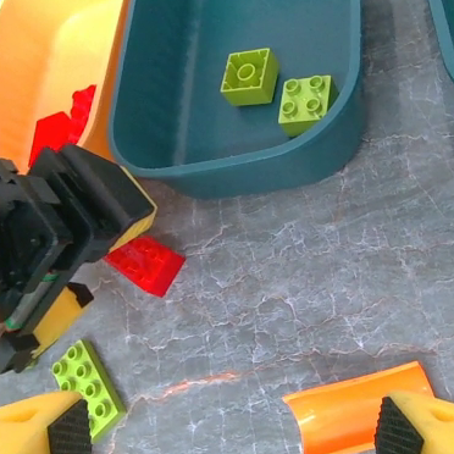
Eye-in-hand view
Q: Scanning the photo bottom row first and moving up, which gets encountered earlier, the orange curved lego located at <336, 414> or the red lego located at <150, 265>?
A: The orange curved lego.
Q: If the two objects were actually the same size, which would look smaller in the image, the orange curved lego located at <336, 414> or the green brick located at <81, 372>?
A: The green brick.
Q: With left and right reversed by mistake, which of the red lego located at <150, 265> or the green brick located at <81, 372> would be picked as 'the one on the right'?
A: The green brick.
Q: Starting at the orange curved lego located at <336, 414> in the picture, which horizontal direction leads toward the green brick located at <81, 372>, right or left?
A: Left.
Q: If a visual-servo error is the orange curved lego located at <336, 414>'s pixel position minus the red lego located at <150, 265>'s, does the x part of that error point left or right?
A: Right.
Q: Is the claim 'the orange curved lego located at <336, 414> is nearer the camera than the green brick located at <81, 372>' false?
A: No.
